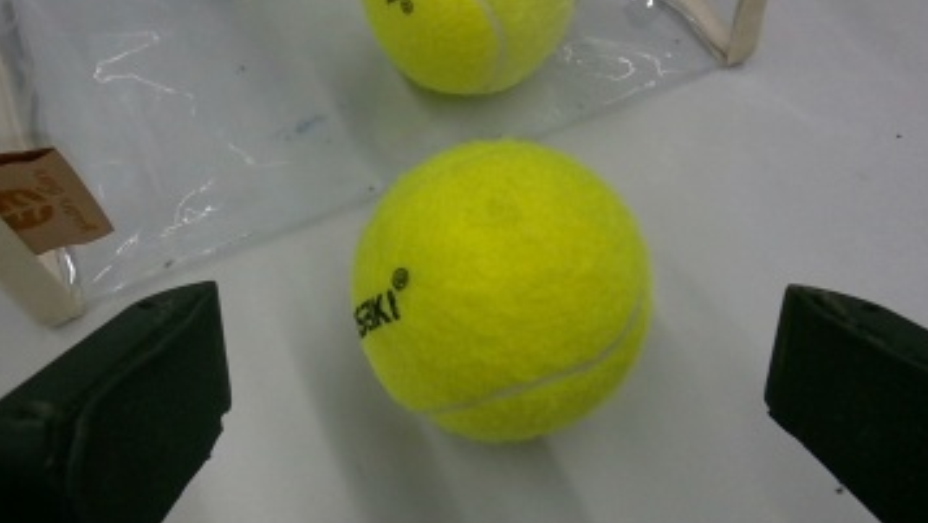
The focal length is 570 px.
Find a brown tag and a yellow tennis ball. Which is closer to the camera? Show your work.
Brown tag: pixel (27, 183), depth ≈ 11.8 cm
Yellow tennis ball: pixel (500, 295), depth ≈ 9.7 cm
Comparison: 9.7 < 11.8
Closer to the camera: yellow tennis ball
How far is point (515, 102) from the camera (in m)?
0.20
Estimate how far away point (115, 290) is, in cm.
16.1
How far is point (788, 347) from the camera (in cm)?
8.4
